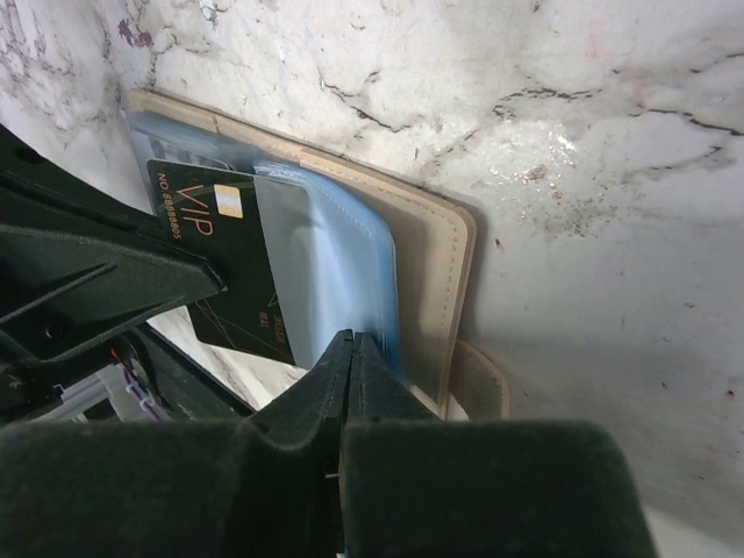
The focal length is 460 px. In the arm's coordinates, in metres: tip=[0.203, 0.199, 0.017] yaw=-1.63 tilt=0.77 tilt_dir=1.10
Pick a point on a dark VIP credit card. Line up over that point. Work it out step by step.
Dark VIP credit card: pixel (207, 208)
Spot straight below the gripper: (375, 329)
Offset right in the image ≈ -0.054 m
Offset up in the image ≈ 0.037 m
Image right, in the arm's axes = (cos(yaw), sin(yaw)) = (cos(-1.63), sin(-1.63)) = (-0.059, -0.998)
Image up, in the arm's axes = (-sin(yaw), cos(yaw)) = (0.998, -0.059)
Move = offset right × image right + offset up × image up = -0.054 × (-0.059, -0.998) + 0.037 × (0.998, -0.059) = (0.040, 0.052) m
Target = tip + move = (0.203, 0.199) + (0.040, 0.052) = (0.243, 0.251) m
Length of the move = √(0.040² + 0.052²) = 0.066 m
Lined up before the move (within 0.02 m)? 0.066 ≥ 0.02, so no
